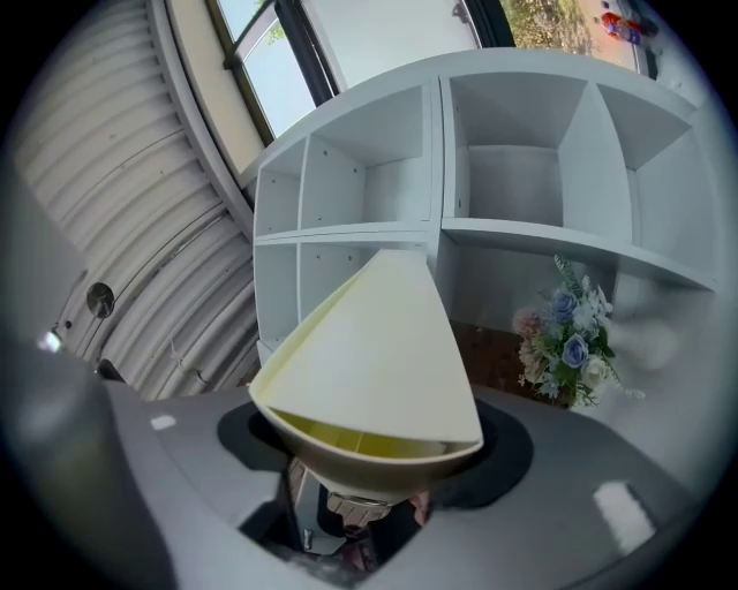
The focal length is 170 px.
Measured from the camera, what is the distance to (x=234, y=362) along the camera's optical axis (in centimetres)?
102.8

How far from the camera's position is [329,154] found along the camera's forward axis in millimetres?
385

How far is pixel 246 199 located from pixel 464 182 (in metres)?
1.52

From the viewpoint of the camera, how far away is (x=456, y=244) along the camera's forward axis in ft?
1.13

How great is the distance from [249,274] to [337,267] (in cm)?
133.6

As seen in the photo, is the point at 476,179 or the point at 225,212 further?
the point at 225,212

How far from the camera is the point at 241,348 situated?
107.2 centimetres

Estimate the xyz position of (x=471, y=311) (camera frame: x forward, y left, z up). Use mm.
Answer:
(841, -520, -99)

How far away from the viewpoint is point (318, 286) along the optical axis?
0.45 meters

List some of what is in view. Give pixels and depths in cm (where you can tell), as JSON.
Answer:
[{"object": "board", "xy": [375, 357]}, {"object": "white cubby shelf", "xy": [438, 225], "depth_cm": 21.3}]

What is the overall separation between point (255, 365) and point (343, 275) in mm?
1173

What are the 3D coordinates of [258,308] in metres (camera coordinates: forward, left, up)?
(0.599, 0.436, -0.059)

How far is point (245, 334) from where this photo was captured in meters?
1.05

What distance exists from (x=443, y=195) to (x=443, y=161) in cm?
4.8

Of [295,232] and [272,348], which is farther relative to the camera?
[272,348]

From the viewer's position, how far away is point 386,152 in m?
0.41

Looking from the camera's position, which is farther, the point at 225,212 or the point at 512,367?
the point at 225,212

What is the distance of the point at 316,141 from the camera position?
0.34m
